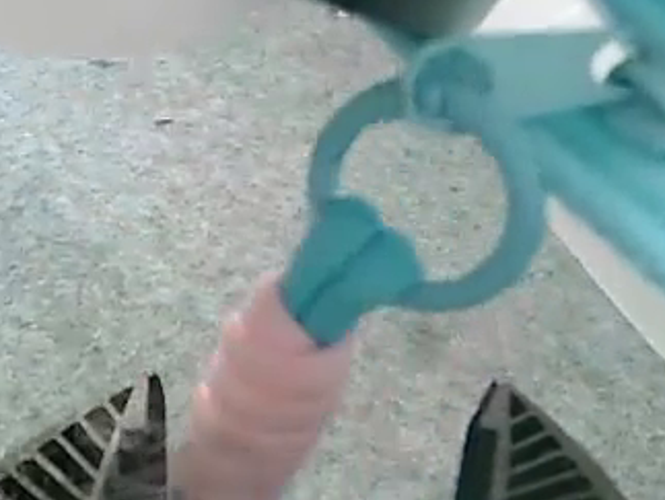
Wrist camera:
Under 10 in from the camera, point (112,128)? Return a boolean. false
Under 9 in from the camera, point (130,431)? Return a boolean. true
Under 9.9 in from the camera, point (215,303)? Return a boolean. false
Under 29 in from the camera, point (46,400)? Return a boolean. true
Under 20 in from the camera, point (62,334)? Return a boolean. true
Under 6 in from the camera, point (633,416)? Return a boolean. false
